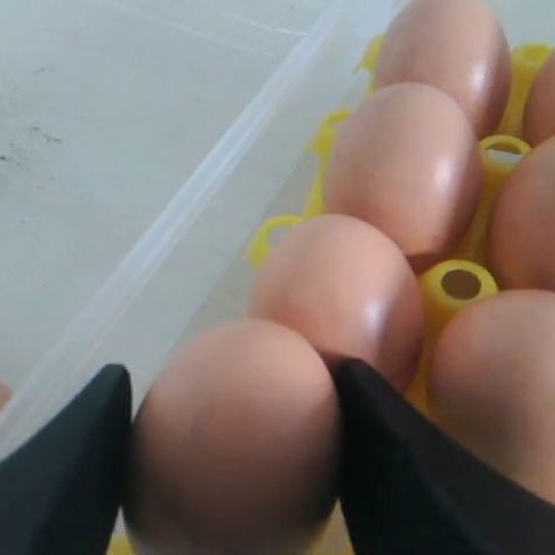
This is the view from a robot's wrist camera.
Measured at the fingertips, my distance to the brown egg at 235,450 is 29 mm.
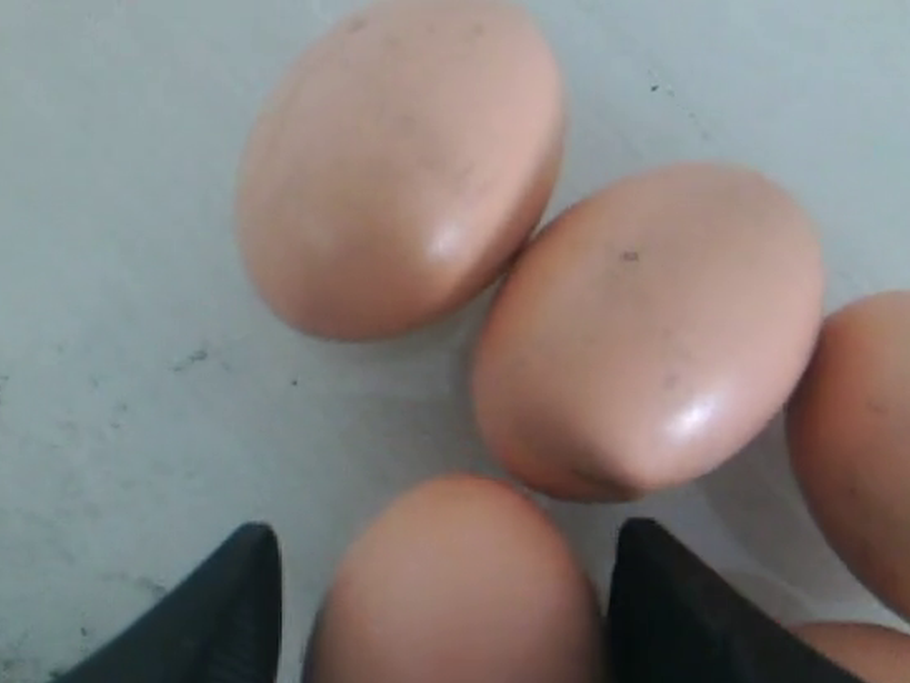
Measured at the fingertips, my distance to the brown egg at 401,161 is 60 mm.
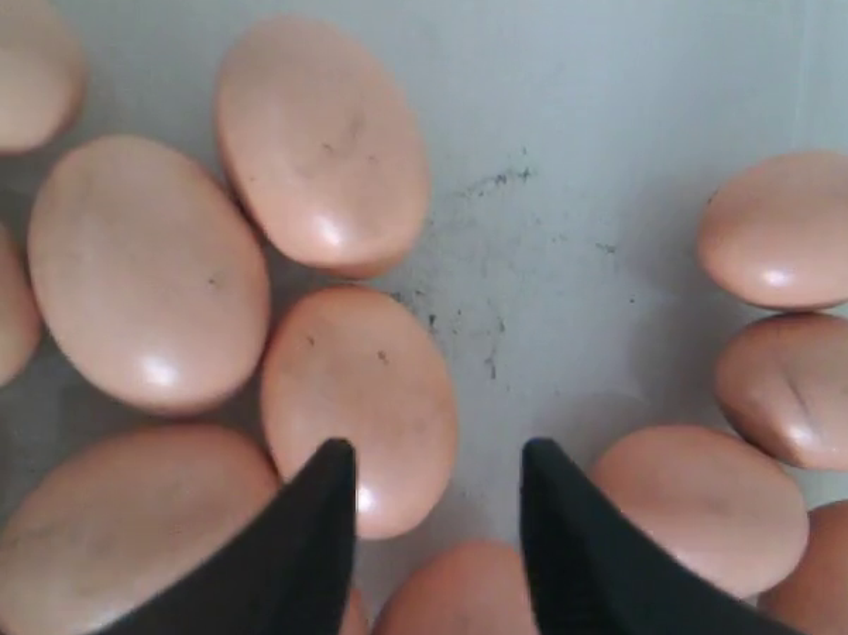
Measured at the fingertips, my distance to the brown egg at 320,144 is 71 mm.
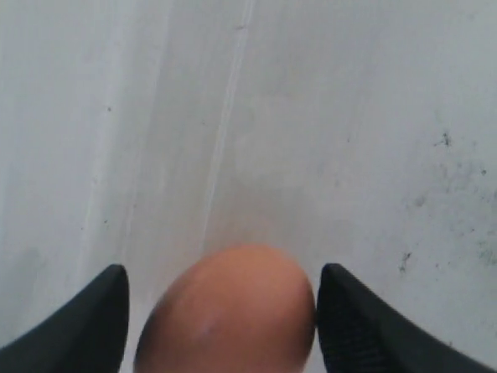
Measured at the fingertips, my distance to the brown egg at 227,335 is 22 mm.
